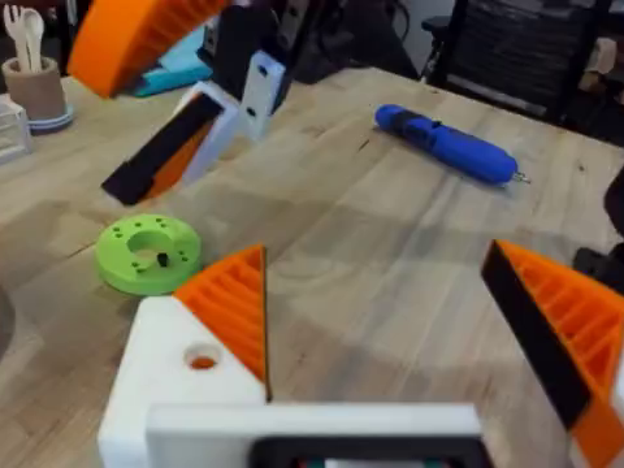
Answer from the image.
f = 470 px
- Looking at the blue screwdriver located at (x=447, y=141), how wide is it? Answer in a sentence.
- The width of the blue screwdriver located at (x=447, y=141) is 4.5 cm.
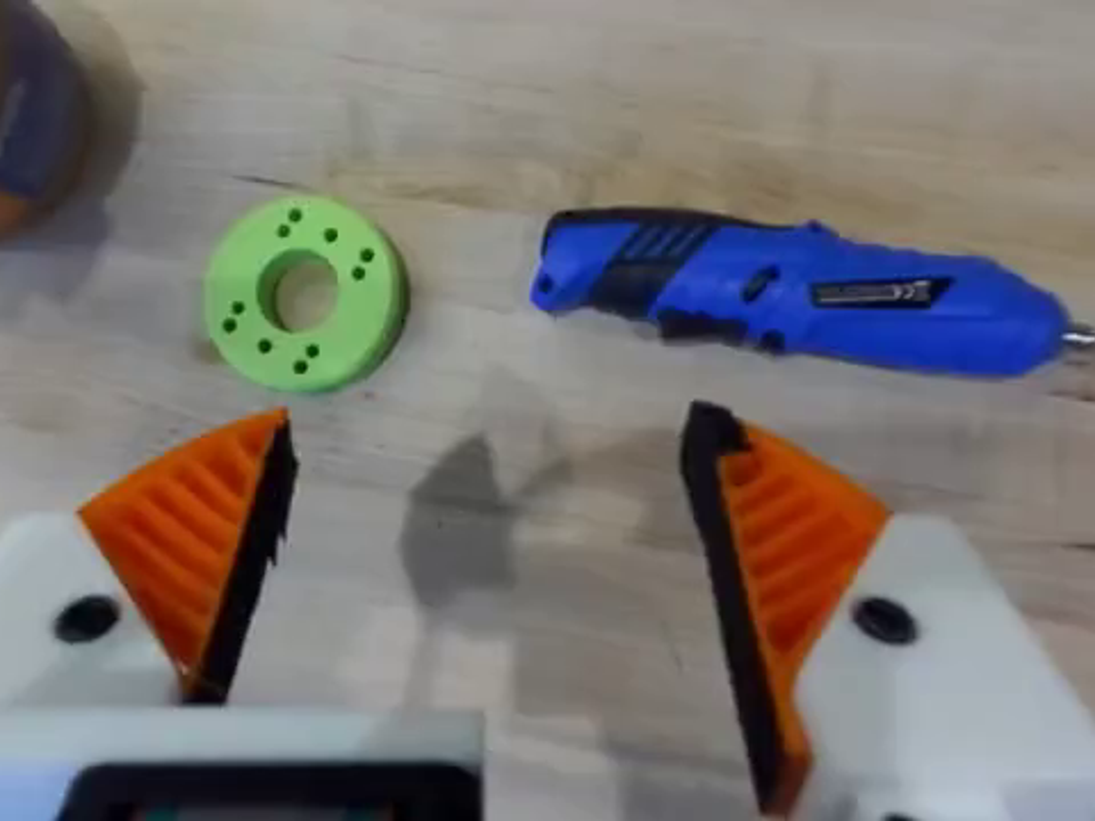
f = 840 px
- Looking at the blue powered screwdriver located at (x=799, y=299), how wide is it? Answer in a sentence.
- The width of the blue powered screwdriver located at (x=799, y=299) is 4.9 cm.
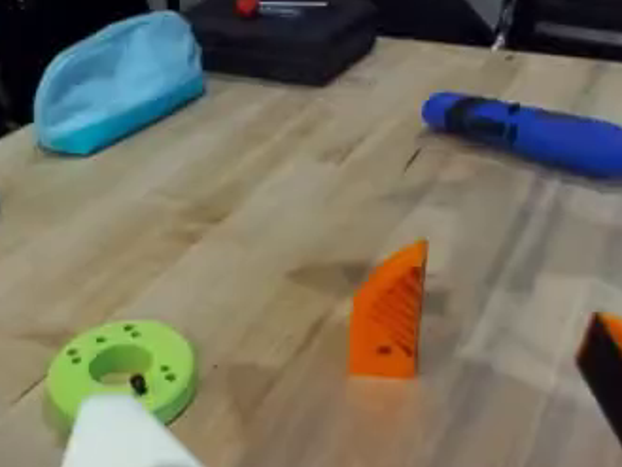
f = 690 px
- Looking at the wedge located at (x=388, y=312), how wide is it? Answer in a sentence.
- The width of the wedge located at (x=388, y=312) is 3.8 cm.
